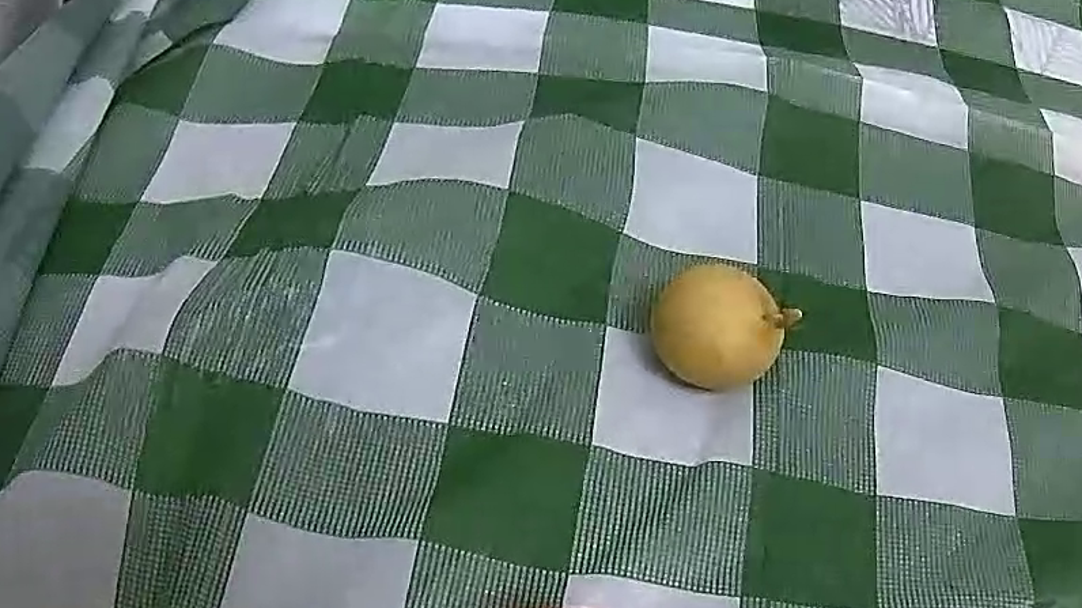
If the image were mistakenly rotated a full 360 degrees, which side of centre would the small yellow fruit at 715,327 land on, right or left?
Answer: Right
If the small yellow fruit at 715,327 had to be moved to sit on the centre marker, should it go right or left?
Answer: Left
